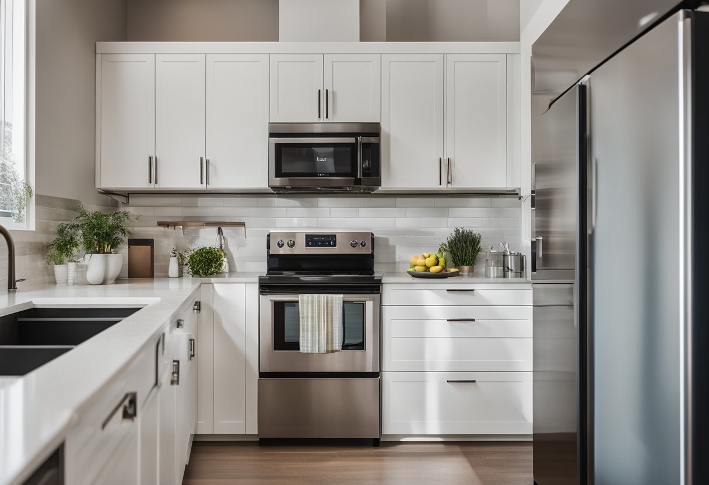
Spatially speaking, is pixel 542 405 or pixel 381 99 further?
pixel 381 99

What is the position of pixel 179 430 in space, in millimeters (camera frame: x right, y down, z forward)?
(-706, 758, 2072)

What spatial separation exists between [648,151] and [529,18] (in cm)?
205

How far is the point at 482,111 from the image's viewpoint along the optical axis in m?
3.13

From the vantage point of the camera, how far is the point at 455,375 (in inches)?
114

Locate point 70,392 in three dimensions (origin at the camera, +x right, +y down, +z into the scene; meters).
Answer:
(-0.45, 0.24, 0.82)

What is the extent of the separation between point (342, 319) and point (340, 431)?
62cm

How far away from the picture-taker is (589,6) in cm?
166

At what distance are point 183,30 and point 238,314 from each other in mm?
2003

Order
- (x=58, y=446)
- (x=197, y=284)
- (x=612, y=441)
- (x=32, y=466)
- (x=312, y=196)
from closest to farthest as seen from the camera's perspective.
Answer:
(x=32, y=466)
(x=58, y=446)
(x=612, y=441)
(x=197, y=284)
(x=312, y=196)

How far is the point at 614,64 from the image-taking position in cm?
152

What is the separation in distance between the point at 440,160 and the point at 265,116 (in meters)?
1.09

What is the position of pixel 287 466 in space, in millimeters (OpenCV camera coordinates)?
(-342, 1136, 2611)

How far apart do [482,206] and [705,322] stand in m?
2.32

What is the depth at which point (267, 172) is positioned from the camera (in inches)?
123

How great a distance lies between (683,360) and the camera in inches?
46.6

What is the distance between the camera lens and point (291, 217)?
3.44m

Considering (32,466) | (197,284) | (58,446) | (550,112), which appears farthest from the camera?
(197,284)

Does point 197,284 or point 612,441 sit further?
point 197,284

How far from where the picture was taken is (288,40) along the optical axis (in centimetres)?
319

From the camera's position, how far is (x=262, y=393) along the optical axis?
9.39 ft

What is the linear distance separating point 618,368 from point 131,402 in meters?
1.31
